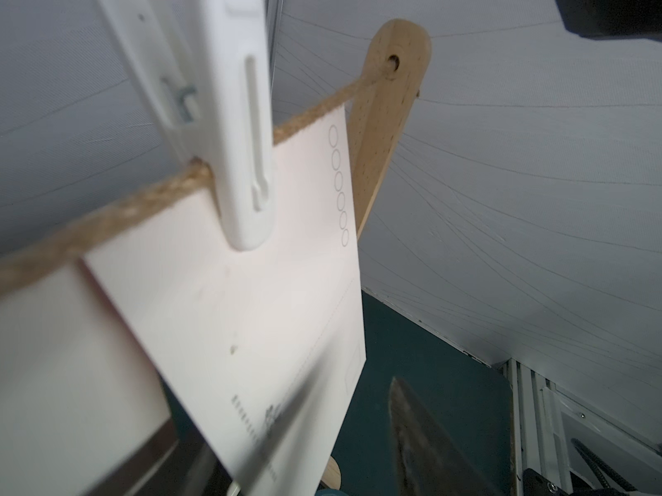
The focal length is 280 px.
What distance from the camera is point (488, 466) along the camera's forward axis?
0.457 metres

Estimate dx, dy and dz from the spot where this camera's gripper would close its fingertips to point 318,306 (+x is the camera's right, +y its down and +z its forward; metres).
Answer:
(0.001, -0.027, 0.014)

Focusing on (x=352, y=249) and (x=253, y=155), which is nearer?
(x=253, y=155)

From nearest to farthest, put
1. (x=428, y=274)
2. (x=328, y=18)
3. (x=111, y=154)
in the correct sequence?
(x=111, y=154), (x=328, y=18), (x=428, y=274)

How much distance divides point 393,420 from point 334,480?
13.70 inches

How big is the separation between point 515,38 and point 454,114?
113mm

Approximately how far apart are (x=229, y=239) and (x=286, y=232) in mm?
23

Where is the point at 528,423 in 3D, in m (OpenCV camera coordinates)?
(0.352, 0.295, 0.529)

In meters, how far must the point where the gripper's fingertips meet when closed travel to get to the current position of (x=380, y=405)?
0.437

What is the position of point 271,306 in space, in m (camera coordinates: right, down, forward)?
(-0.018, 0.016, 0.083)

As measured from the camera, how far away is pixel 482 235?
53.8cm

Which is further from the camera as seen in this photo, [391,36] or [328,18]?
[328,18]

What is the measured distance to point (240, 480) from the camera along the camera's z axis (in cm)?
7.6

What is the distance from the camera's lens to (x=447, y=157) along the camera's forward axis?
1.659 ft

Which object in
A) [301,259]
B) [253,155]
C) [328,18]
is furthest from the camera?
[328,18]

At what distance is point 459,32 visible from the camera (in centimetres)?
42.0

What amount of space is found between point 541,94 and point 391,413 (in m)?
0.495

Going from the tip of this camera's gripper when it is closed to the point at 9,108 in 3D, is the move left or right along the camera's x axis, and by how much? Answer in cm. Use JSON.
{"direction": "left", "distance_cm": 34.2}

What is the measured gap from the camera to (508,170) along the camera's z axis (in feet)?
1.552

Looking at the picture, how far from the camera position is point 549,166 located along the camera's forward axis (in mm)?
446

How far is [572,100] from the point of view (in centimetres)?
40.0

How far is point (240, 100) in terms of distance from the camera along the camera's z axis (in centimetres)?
4.9

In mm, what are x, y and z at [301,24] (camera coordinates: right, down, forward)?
(-58, -402, 520)

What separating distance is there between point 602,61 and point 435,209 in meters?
0.280

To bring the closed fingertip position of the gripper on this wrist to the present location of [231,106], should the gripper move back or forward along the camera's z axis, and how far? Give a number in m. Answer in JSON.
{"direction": "back", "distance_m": 0.047}

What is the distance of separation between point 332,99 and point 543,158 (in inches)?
18.97

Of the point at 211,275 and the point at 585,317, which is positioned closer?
the point at 211,275
